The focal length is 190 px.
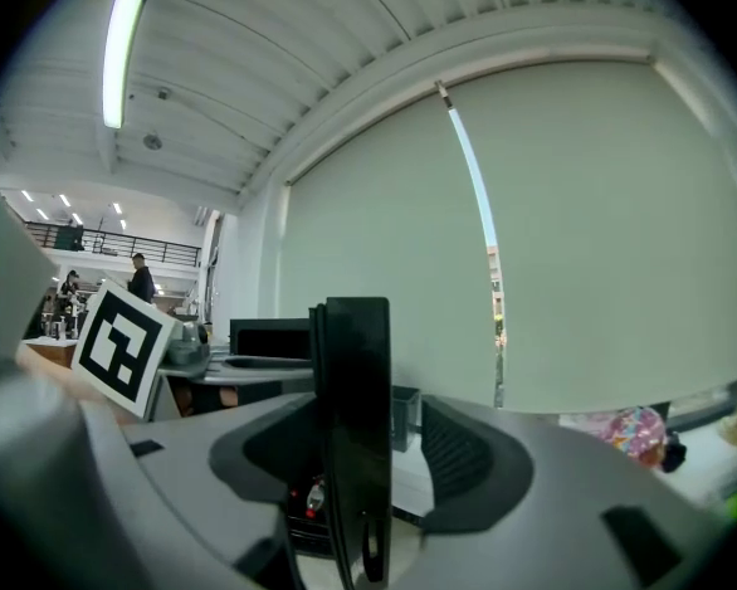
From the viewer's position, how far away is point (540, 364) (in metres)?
0.57

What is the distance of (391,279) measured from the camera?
3.405 feet

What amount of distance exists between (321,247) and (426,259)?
0.86 meters

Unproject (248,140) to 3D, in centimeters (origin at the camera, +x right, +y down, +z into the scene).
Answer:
(-128.5, -166.4, 150.1)

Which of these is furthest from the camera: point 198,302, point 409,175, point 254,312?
point 198,302

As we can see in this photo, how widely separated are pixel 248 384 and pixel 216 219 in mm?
6438

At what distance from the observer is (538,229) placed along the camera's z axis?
61.0 cm

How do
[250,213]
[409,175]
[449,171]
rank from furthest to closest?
[250,213], [409,175], [449,171]

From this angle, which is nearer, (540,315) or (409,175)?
(540,315)

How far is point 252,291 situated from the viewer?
1.71 m

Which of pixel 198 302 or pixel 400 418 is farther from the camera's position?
pixel 198 302

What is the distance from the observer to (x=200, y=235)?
4.45 meters

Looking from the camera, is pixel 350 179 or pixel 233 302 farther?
pixel 233 302

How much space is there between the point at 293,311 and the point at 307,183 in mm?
1263

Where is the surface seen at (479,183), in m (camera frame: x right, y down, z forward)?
(0.541, -0.548, 0.770)

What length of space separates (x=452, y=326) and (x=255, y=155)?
2627mm

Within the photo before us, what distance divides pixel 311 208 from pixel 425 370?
5.150 feet

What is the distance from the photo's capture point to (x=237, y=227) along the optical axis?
7.898ft

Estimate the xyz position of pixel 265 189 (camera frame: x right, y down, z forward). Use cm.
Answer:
(-115.7, -119.9, 184.0)

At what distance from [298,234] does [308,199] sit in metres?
0.35

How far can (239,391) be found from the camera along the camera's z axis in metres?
0.10

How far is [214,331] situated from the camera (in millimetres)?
2822

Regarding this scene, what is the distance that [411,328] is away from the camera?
0.95 meters
